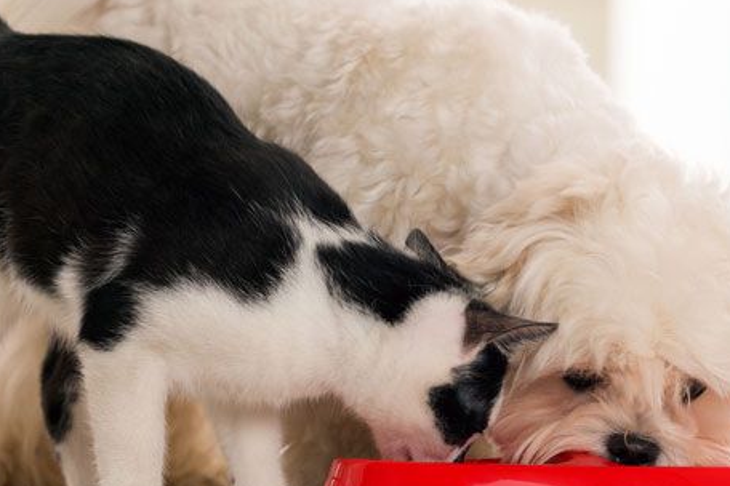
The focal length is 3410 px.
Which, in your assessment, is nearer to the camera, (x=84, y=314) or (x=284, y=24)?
(x=84, y=314)

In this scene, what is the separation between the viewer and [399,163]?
5.06 metres

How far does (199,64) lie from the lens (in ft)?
18.2

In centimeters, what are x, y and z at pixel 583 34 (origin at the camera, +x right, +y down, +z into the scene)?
(85, -81, 1321)

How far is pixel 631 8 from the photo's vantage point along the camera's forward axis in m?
12.8

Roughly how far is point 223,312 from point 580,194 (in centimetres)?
64

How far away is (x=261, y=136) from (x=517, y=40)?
18.7 inches

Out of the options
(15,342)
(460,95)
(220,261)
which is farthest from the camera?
(15,342)

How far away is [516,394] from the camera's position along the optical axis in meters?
4.74

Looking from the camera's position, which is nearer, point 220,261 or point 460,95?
point 220,261

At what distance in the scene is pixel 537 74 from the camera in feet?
16.7

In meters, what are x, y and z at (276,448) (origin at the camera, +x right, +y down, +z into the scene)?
(-0.12, 0.29, 4.78)

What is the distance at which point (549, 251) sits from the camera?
4.62 metres

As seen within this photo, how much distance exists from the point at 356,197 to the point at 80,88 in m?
0.61

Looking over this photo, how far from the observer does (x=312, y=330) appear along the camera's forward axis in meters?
4.31

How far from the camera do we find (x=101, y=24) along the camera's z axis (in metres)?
5.87

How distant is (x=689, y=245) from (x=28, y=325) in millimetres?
1531

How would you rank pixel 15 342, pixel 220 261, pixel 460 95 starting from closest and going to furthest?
pixel 220 261, pixel 460 95, pixel 15 342

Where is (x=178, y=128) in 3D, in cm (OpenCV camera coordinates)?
(-25, -15, 453)

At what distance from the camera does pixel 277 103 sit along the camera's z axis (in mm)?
5397

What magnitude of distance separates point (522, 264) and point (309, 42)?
891 mm

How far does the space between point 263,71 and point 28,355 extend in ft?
2.66

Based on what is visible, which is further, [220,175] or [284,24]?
[284,24]
